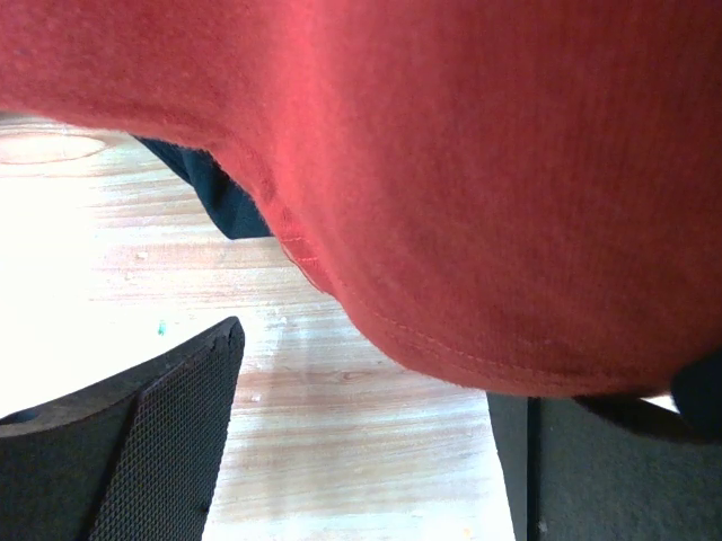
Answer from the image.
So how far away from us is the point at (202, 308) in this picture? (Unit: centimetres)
Approximately 18.9 cm

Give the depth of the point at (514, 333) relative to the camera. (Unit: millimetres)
Approximately 71 mm

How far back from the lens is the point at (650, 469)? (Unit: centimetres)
Approximately 5.5 cm

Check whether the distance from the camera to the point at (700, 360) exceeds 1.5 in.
Yes

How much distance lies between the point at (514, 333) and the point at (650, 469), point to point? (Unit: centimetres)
Approximately 2.4 cm

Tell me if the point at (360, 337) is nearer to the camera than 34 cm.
Yes

